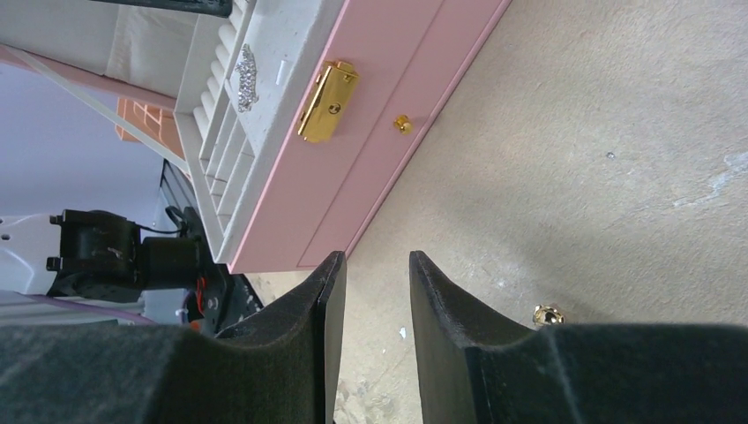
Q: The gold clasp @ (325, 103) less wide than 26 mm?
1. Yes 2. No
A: 1
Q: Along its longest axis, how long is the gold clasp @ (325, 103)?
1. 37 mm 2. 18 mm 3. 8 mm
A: 1
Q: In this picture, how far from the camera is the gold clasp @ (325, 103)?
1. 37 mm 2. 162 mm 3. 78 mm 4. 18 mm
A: 2
